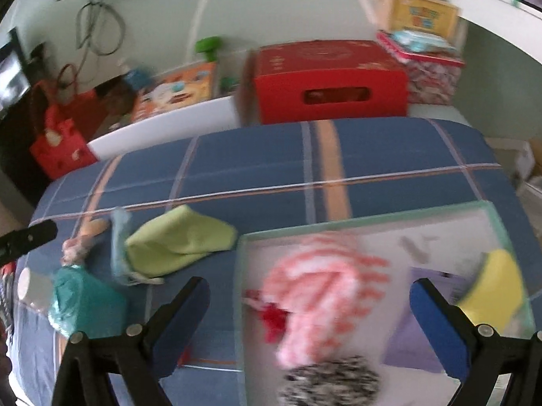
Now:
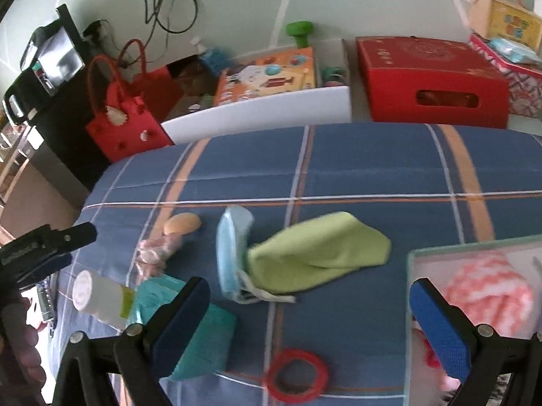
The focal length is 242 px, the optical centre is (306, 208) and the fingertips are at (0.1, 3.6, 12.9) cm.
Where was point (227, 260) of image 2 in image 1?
[115, 252]
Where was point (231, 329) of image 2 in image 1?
[123, 309]
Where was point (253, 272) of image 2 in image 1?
[130, 259]
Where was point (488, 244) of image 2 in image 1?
[326, 225]
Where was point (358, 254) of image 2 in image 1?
[205, 240]
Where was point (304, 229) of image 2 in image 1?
[156, 221]
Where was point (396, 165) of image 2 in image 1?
[260, 162]
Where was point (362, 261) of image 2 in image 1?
[209, 246]
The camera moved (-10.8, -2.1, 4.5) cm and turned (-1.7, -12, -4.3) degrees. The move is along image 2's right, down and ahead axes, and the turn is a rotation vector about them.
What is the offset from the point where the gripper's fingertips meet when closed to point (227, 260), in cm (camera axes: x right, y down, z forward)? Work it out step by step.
Match in image 1: (115, 252)
Lens distortion: too large to triangulate
Depth by eye ≈ 21.6 cm
Right of the camera ≈ -7.5 cm
Down from the camera ≈ 4.9 cm
From the fingertips = (right, down, depth) - fingertips = (-7.5, 4.9, 21.6) - (0.1, 3.6, 12.9) = (-7.6, 1.3, 8.7) cm
Is that point where the fingertips would close? no
